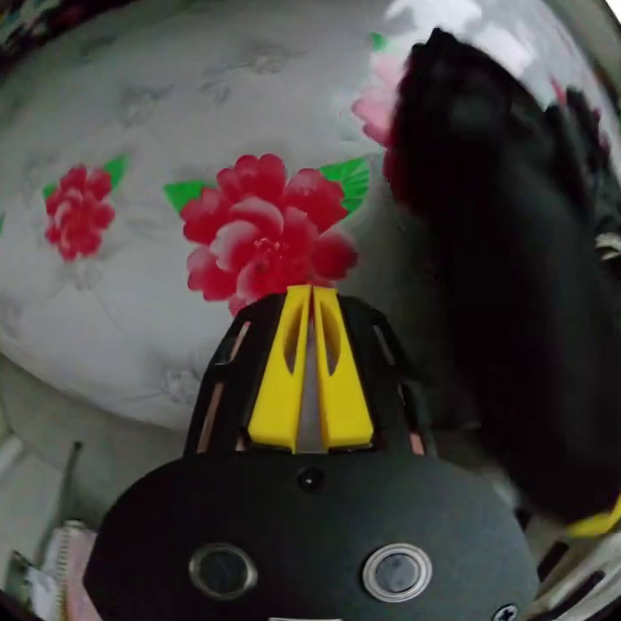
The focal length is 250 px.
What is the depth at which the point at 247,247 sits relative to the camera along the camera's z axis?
198mm

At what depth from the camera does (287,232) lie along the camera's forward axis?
19.8cm

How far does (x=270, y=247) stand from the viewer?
0.652ft

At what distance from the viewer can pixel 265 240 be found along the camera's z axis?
19.9cm

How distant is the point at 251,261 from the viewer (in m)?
0.20
